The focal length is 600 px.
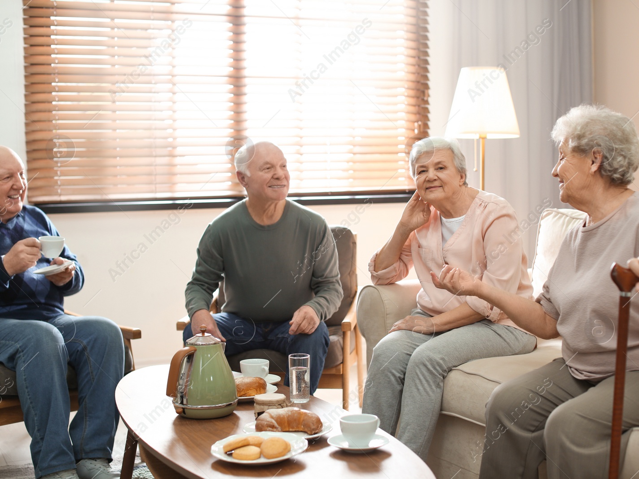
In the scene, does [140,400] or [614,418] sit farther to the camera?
[140,400]

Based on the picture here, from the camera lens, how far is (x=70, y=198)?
11.0 ft

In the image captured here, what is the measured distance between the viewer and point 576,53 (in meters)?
3.87

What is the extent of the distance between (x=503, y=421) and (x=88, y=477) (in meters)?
1.31

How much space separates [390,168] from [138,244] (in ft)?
5.21

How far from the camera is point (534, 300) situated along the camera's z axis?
1.83 meters

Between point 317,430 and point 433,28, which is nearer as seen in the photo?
point 317,430

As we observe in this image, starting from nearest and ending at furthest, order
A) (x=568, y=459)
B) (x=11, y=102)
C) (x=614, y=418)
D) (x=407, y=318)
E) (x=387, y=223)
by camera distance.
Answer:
1. (x=614, y=418)
2. (x=568, y=459)
3. (x=407, y=318)
4. (x=11, y=102)
5. (x=387, y=223)

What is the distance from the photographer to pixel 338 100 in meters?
3.68

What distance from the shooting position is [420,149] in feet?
7.04

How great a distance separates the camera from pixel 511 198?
155 inches

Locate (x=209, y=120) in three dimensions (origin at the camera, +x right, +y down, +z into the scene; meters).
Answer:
(-0.64, -0.69, 3.51)

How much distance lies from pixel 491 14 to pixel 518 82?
465 mm

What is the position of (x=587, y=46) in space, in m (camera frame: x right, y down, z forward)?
(1.75, -1.26, 3.90)

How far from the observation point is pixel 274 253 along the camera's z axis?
7.96 feet

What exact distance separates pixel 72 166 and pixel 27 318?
129cm

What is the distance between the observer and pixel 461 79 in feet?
10.2

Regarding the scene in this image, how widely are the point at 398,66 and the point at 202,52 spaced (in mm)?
1205

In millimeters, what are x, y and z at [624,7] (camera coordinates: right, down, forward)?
(1904, -1445, 3721)

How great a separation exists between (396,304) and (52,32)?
2406 mm

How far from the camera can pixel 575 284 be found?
156cm

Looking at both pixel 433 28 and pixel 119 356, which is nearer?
pixel 119 356

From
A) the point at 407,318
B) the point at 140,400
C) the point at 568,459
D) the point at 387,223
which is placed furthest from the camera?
the point at 387,223
